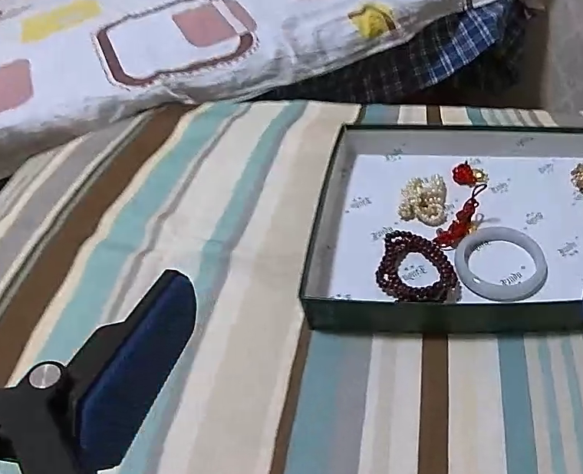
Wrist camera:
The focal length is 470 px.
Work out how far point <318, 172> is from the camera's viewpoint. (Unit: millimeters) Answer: Approximately 446 millimeters.
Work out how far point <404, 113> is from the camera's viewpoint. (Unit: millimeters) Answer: Approximately 532 millimeters.
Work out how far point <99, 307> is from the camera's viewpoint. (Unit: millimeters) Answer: Approximately 356 millimeters.
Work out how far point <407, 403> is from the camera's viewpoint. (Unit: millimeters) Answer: Approximately 270 millimeters.
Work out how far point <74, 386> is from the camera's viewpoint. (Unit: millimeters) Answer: Approximately 80 millimeters.
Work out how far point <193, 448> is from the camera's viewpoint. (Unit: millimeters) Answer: Approximately 267 millimeters.
